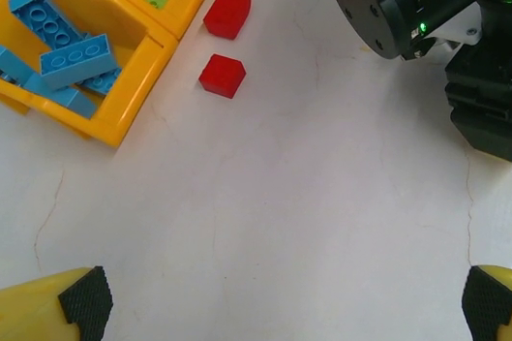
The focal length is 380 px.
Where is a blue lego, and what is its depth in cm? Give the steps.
Location: (32, 7)
Edge pixels: (33, 31), (57, 9)
Size in pixels = sqrt((57 - 33)^2 + (31 - 9)^2) = 33 px
Physical size ≈ 3.1 cm
Distance from the camera = focal length * physical size / size in pixels = 380 * 3.1 / 33 = 35.7 cm
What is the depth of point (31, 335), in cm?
6.8
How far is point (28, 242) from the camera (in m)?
0.338
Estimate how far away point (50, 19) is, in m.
0.356
